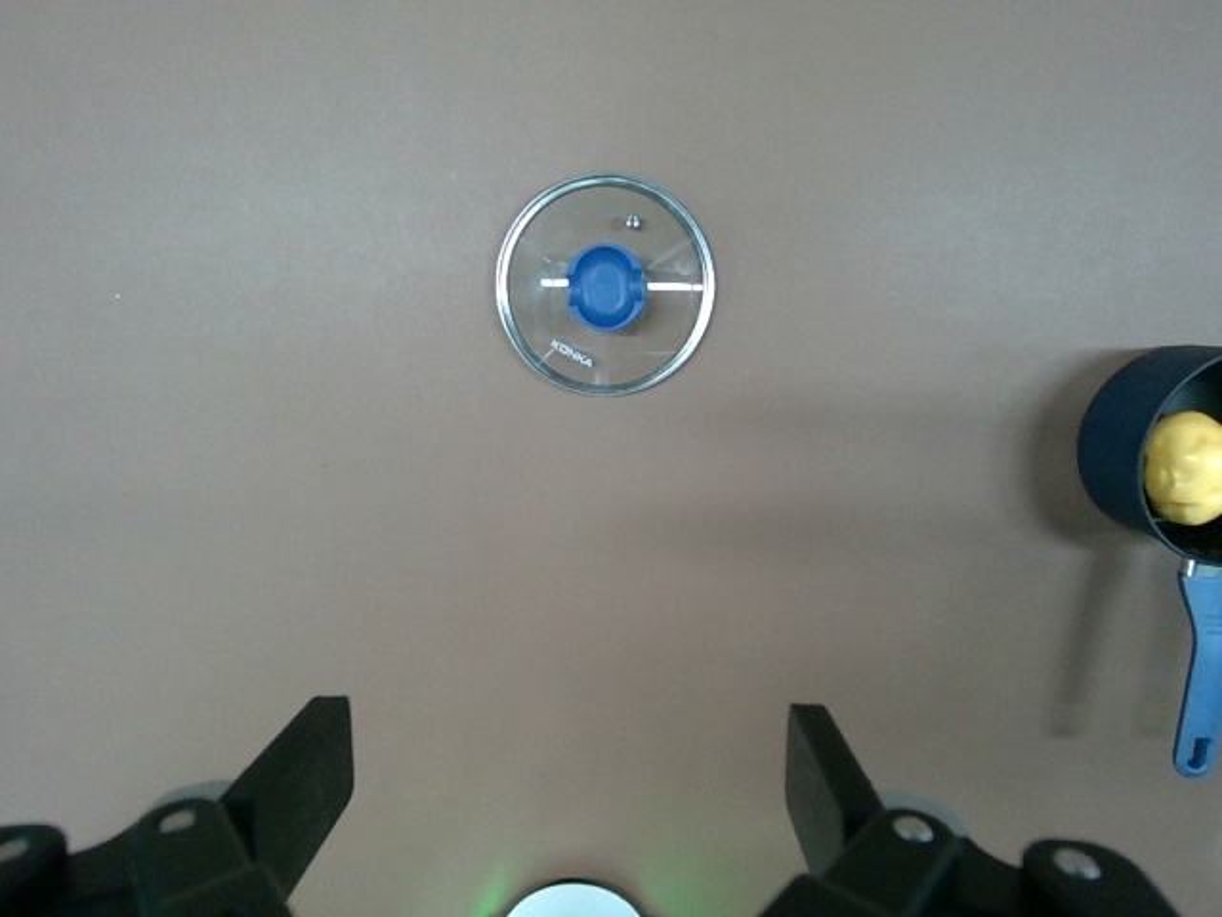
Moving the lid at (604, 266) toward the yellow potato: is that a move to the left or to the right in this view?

right

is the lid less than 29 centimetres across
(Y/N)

Y

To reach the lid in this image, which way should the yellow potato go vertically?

up

